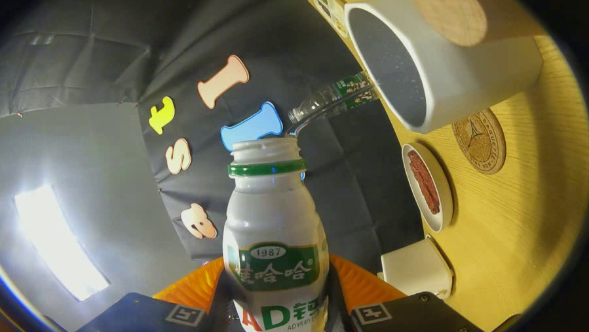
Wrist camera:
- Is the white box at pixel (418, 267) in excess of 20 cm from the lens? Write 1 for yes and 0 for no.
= 1
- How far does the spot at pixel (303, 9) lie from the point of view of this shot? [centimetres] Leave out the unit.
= 65.9
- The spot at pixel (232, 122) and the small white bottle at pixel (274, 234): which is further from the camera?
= spot at pixel (232, 122)
